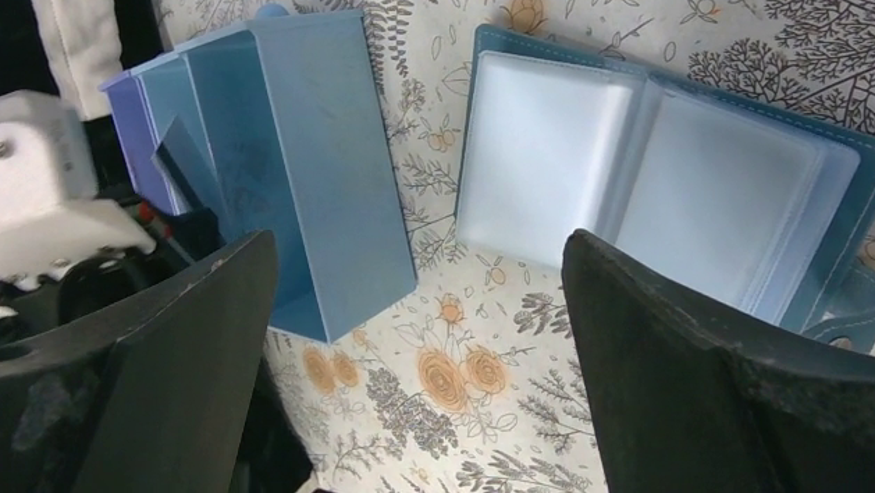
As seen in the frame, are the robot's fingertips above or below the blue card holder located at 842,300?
Above.
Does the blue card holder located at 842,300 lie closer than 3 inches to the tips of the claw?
No.
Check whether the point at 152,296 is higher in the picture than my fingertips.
No.
